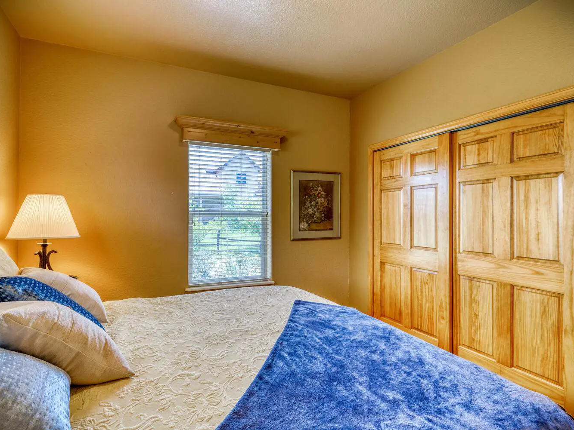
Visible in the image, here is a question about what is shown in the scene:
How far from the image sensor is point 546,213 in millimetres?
2054

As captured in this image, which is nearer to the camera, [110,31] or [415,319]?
[110,31]

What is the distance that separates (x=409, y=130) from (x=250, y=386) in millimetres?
2792

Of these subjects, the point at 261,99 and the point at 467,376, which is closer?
the point at 467,376

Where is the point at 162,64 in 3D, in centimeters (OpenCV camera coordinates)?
(-118, -143, 273)

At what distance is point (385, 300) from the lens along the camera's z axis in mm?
3290

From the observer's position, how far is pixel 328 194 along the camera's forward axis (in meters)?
3.59

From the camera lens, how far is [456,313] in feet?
8.49

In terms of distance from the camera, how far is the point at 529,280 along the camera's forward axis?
2113 millimetres

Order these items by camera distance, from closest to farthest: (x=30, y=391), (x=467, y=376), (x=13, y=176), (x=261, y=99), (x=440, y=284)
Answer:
(x=30, y=391), (x=467, y=376), (x=13, y=176), (x=440, y=284), (x=261, y=99)

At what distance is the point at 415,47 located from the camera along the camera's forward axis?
102 inches

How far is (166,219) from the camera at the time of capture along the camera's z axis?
273cm

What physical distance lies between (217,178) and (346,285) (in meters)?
2.06

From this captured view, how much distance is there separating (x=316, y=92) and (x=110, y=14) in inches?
86.0

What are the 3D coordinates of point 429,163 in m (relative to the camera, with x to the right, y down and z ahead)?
(1.33, -0.48, 2.81)

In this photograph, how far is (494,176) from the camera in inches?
91.1

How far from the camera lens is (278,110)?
10.8 ft

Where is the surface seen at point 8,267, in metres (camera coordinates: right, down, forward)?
(-1.39, 0.26, 1.40)

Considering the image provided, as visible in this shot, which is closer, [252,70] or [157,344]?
[157,344]

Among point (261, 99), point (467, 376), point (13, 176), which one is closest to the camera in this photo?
point (467, 376)

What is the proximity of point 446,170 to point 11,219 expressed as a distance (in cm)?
358

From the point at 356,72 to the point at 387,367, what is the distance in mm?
2766

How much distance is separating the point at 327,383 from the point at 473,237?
2.03m
